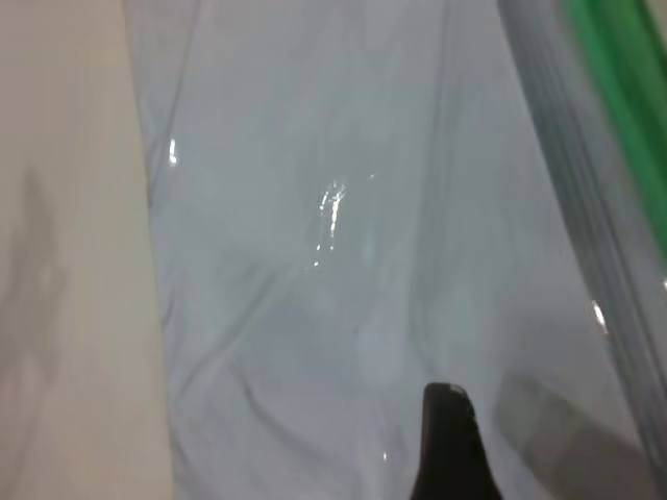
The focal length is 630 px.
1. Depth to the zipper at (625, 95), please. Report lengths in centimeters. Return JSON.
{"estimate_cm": 14.0}
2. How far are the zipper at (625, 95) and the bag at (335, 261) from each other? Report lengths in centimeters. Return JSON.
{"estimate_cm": 10.1}
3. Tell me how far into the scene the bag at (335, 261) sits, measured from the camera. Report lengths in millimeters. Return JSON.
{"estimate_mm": 209}
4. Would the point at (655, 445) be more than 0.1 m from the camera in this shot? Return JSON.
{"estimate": true}
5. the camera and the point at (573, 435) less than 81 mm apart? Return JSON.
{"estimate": false}
